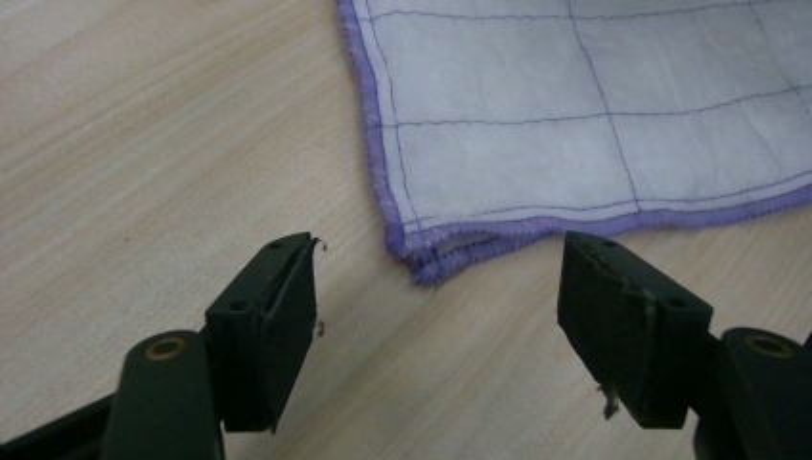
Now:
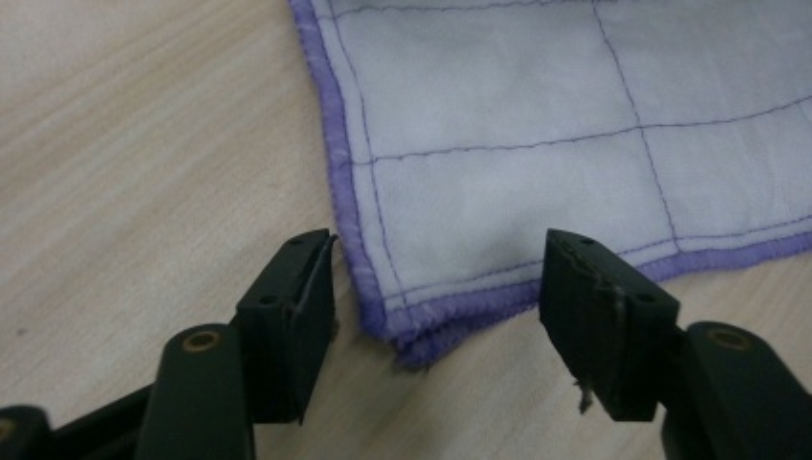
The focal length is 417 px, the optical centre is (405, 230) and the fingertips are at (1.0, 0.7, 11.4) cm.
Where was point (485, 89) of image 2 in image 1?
[485, 78]
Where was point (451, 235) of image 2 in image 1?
[456, 181]
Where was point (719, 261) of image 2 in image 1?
[671, 218]
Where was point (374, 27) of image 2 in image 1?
[401, 27]
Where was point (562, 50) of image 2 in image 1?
[546, 53]
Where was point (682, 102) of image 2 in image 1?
[643, 97]
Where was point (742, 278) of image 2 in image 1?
[694, 239]
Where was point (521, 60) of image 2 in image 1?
[514, 58]
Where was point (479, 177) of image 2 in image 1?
[480, 142]
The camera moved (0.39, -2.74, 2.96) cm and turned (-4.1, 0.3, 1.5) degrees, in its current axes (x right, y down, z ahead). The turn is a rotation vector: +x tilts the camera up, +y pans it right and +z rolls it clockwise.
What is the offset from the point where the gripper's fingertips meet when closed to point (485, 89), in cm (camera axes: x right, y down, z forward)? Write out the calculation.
In image 1: (485, 78)
Lens distortion: small
Without the rotation = (485, 78) rotated by (4.1, -0.3, -1.5) degrees = (481, 41)
Shift in y = 41 - 89 = -48 px
Pixels from centre = 41 - 230 = -189 px
Depth = (focal length · move down - pixels from centre · move ahead) / shift = (417 · (-2.74) - (-189) · 2.96) / (-48) = (-1142.58 - (-559.44)) / (-48) = -583.14 / (-48) = 12.1 cm
Right of the camera = (x - centre x) · depth / focal length = (485 - 405) · 12.1 / 417 = 2.3 cm
Down from the camera = (y - centre y) · depth / focal length = (89 - 230) · 12.1 / 417 = -4.1 cm
Offset = (right, down, depth) - fingertips = (2.3, -4.1, 12.1) - (1.0, 0.7, 11.4) = (1.3, -4.8, 0.7) cm
Between the fingers? no
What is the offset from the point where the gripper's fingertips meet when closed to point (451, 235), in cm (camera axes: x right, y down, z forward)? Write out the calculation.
In image 1: (456, 181)
Lens distortion: small
Without the rotation = (456, 181) rotated by (4.1, -0.3, -1.5) degrees = (453, 149)
Shift in y = 149 - 235 = -86 px
Pixels from centre = 149 - 230 = -81 px
Depth = (focal length · move down - pixels from centre · move ahead) / shift = (417 · (-2.74) - (-81) · 2.96) / (-86) = (-1142.58 - (-239.76)) / (-86) = -902.82 / (-86) = 10.5 cm
Right of the camera = (x - centre x) · depth / focal length = (451 - 405) · 10.5 / 417 = 1.2 cm
Down from the camera = (y - centre y) · depth / focal length = (235 - 230) · 10.5 / 417 = 0.1 cm
Offset = (right, down, depth) - fingertips = (1.2, 0.1, 10.5) - (1.0, 0.7, 11.4) = (0.2, -0.6, -0.9) cm
Between the fingers? yes
